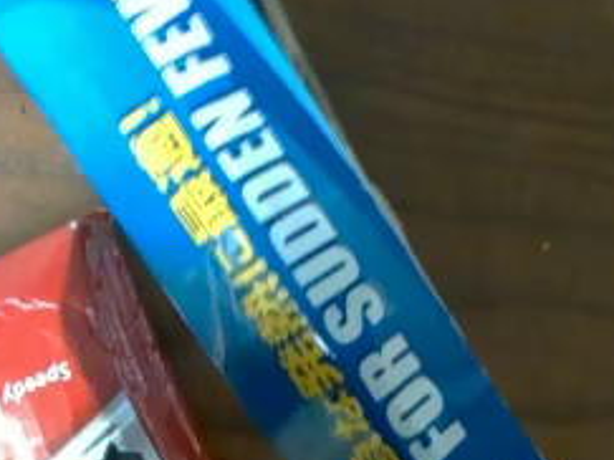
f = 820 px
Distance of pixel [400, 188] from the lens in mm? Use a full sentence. The camera sees pixel [400, 188] at a depth of 178 mm.
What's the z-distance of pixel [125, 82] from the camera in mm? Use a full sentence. The z-distance from the camera to pixel [125, 82] is 78 mm.
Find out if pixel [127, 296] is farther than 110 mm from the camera yes
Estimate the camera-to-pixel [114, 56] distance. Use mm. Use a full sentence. Pixel [114, 56] has a depth from the camera of 78 mm.
